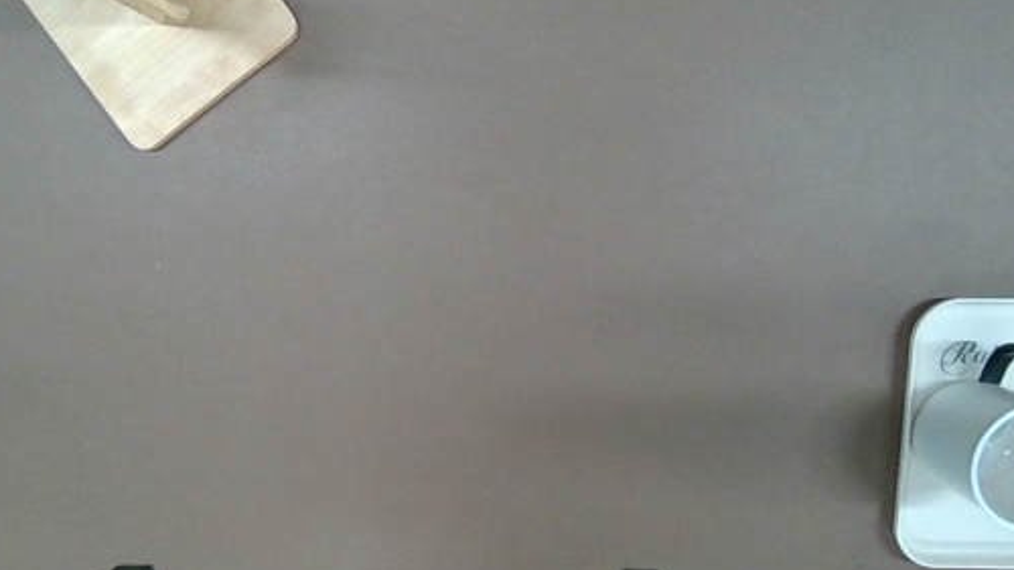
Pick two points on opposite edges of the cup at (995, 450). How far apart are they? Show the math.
True span ~ 12.7 cm
Edge pixels: (995, 351), (995, 518)
Apparent span = 518 - 351 = 167 px
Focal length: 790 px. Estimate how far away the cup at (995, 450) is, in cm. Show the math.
Depth = focal length * true span / apparent span = 790 * 12.7 / 167 = 60.1 cm
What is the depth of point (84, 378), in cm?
64.9
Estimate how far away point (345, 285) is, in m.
0.630
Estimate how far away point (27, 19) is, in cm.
61.0
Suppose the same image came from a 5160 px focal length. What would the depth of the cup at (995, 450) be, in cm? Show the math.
Depth = focal length * true span / apparent span = 5160 * 12.7 / 167 = 392.4 cm
